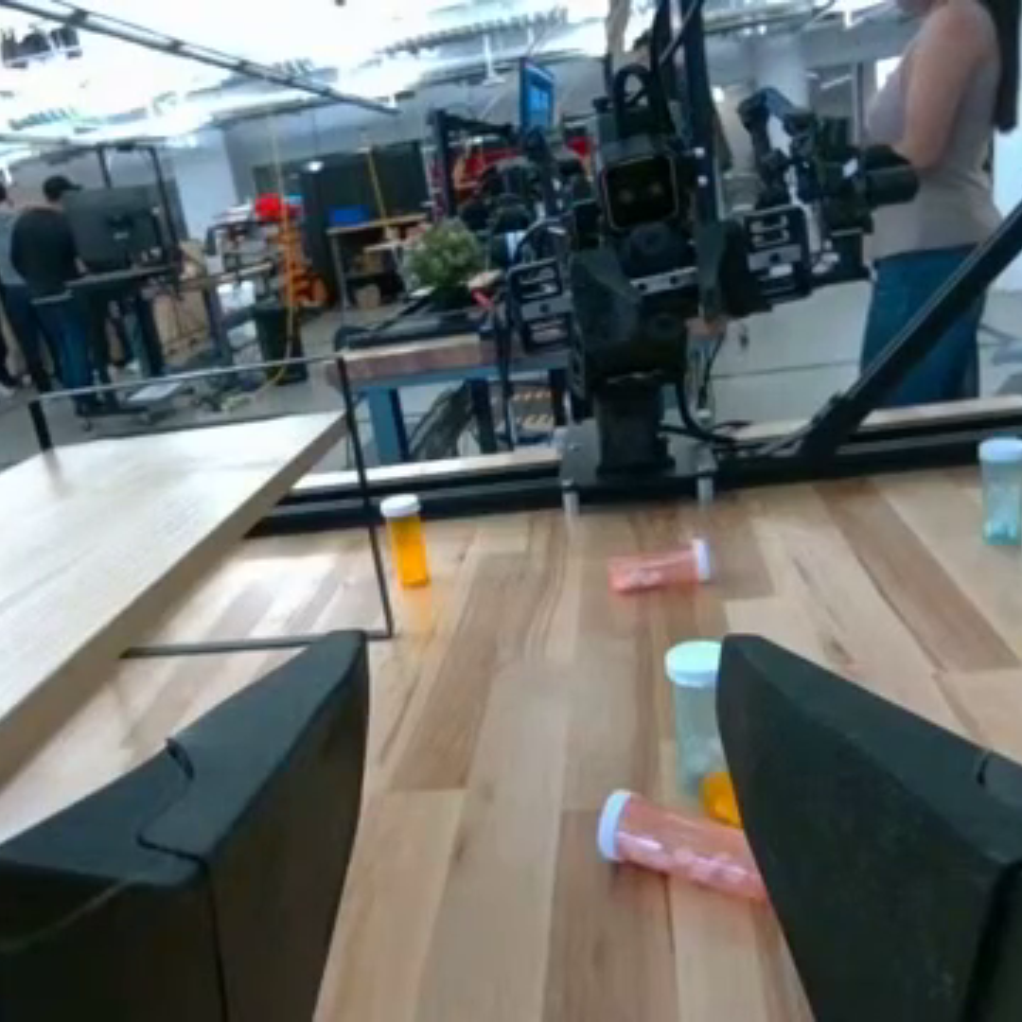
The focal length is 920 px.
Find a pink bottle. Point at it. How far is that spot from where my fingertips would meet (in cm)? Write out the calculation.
Where the fingertips would meet: at (562, 679), depth ≈ 11.0 cm
Pink bottle: at (645, 572), depth ≈ 59.7 cm
Forward = object depth - fingertip depth = 59.7 - 11.0 = 48.7 cm
Right of the fingertips ≈ 9.9 cm
Down from the fingertips ≈ 1.6 cm
Total distance = sqrt(forward^2 + right^2 + down^2) = sqrt(48.7^2 + 9.9^2 + 1.6^2) = 49.7 cm
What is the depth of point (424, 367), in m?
1.816
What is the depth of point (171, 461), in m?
0.497
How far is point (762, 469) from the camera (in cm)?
74.1
